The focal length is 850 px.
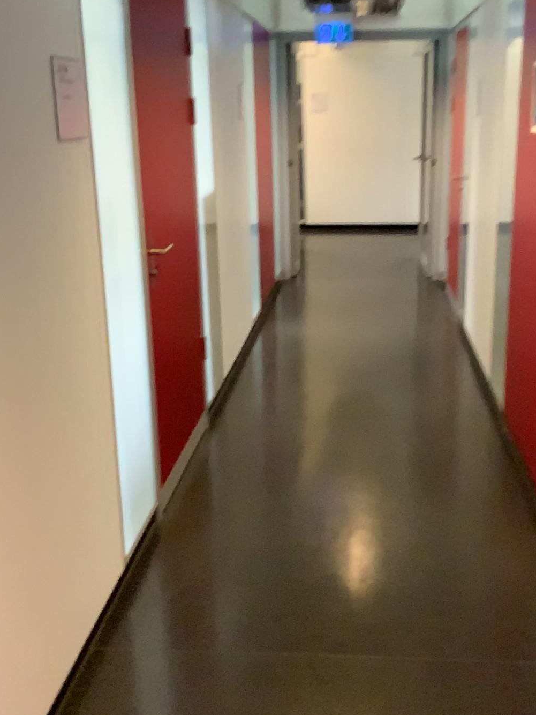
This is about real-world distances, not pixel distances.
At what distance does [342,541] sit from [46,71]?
1.95 m

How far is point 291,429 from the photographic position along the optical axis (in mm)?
4310

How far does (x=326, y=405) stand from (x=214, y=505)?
1271 mm

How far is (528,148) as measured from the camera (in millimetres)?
3618

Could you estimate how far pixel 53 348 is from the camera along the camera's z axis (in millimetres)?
2263

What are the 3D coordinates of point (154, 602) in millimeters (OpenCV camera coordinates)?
(-370, 798, 2837)

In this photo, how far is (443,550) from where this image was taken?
3106 millimetres

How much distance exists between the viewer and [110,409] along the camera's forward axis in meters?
2.72

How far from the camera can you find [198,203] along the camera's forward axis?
144 inches

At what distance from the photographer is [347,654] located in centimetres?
255

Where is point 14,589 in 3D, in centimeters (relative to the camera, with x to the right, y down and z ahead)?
(-58, 53, 201)

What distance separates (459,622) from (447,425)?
5.50 ft

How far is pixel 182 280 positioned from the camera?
3444 millimetres

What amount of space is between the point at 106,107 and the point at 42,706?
1.64 m

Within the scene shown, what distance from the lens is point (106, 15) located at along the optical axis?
8.37ft

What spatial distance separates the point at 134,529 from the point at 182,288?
0.98 meters

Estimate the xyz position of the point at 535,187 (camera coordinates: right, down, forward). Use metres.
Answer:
(1.14, -0.72, 3.53)

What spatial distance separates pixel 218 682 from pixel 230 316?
2.65 meters
